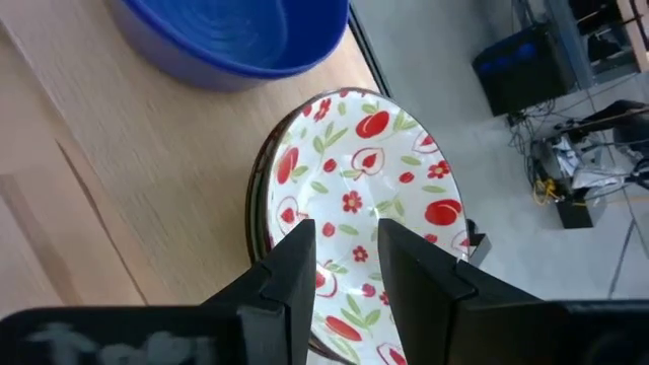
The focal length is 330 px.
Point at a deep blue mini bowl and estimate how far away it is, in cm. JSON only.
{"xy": [228, 45], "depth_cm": 18.7}
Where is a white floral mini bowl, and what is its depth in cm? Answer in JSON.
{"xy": [359, 171], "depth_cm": 16.3}
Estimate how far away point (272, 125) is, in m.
0.197
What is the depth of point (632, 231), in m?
3.788
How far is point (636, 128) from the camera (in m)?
2.802
